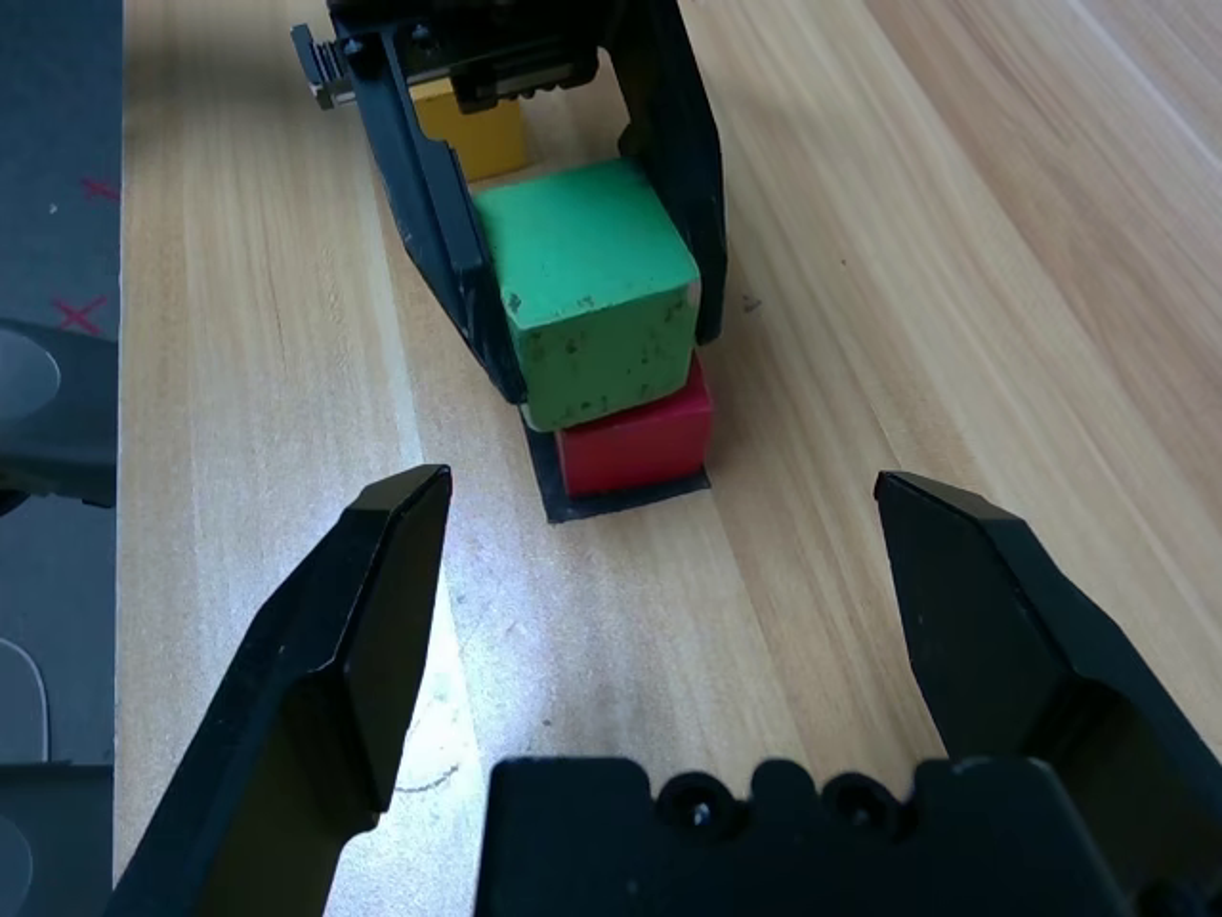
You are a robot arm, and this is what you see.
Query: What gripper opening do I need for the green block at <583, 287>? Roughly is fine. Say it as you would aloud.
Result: four centimetres
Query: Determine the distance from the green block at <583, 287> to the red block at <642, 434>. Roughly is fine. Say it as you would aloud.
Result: five centimetres
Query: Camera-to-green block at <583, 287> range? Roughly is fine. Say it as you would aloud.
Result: sixteen centimetres
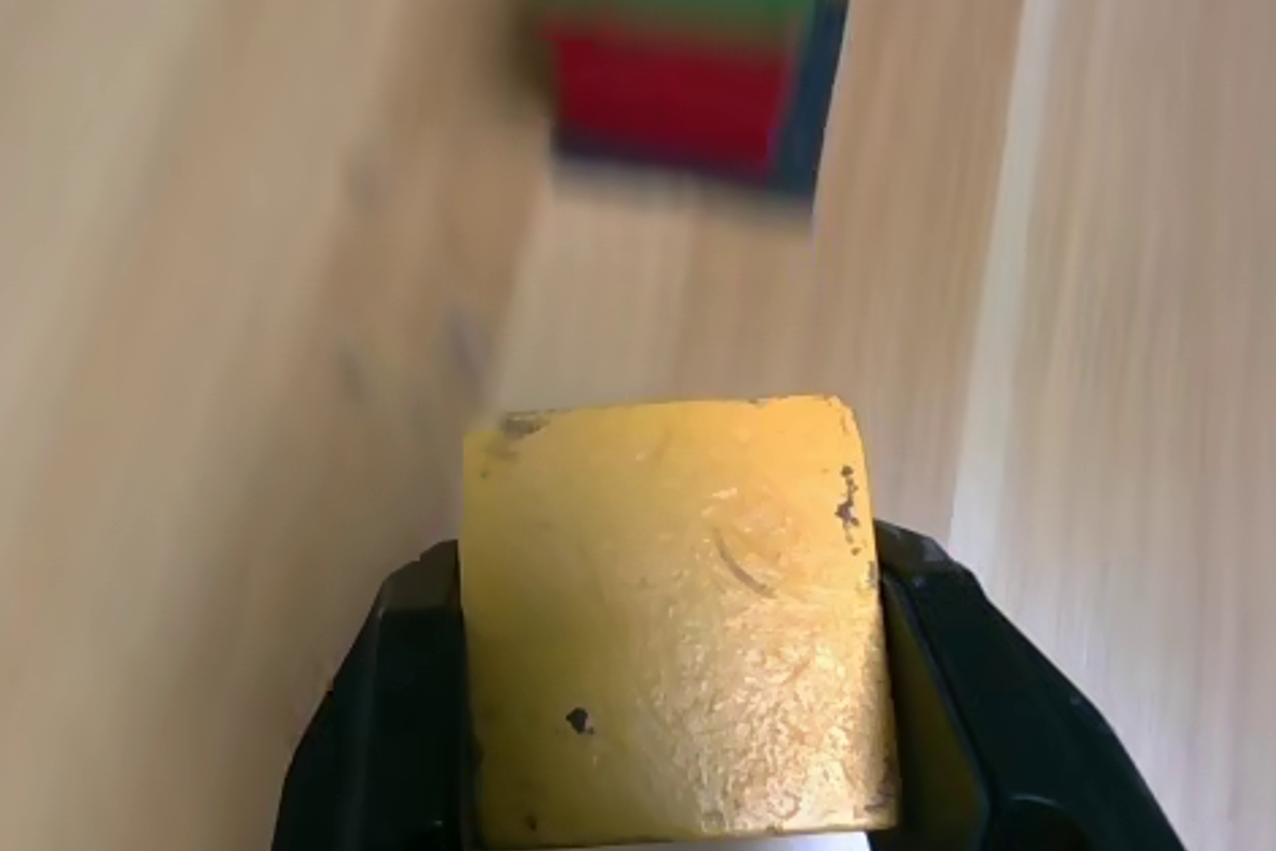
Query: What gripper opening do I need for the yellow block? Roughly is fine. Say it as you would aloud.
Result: four centimetres
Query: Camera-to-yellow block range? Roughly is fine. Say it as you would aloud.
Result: ten centimetres
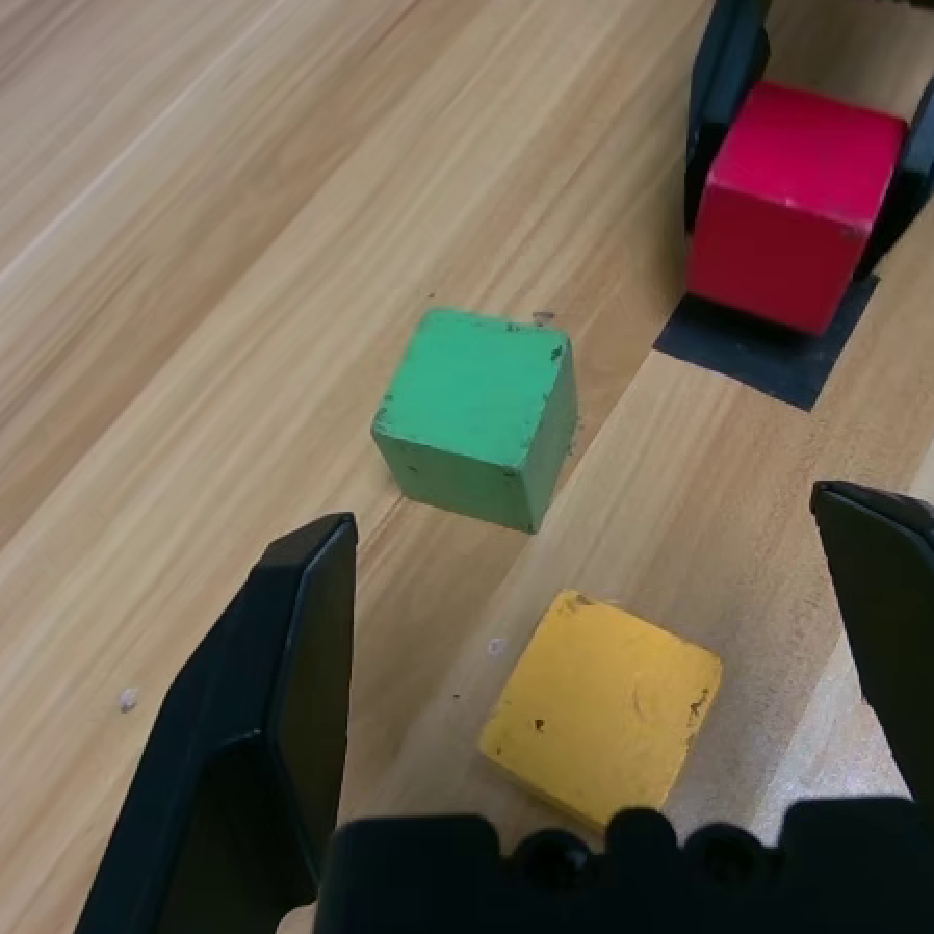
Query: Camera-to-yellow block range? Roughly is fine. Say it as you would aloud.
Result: seventeen centimetres
